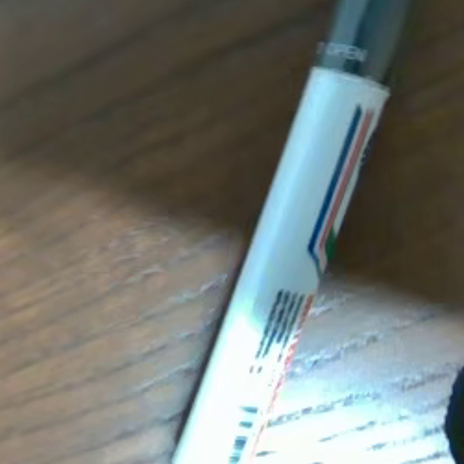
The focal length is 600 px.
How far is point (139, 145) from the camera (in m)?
0.133
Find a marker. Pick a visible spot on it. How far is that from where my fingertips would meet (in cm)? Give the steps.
Where the fingertips would meet: pixel (161, 410), depth ≈ 9.5 cm
Marker: pixel (346, 91), depth ≈ 10.9 cm
Ahead = object depth - fingertip depth = 10.9 - 9.5 = 1.4 cm
Right of the fingertips ≈ 3.3 cm
Down from the fingertips ≈ -5.3 cm
Total distance = √(ahead² + right² + down²) = √(1.4² + 3.3² + (-5.3)²) = 6.4 cm
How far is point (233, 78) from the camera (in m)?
0.127
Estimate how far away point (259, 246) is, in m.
0.115
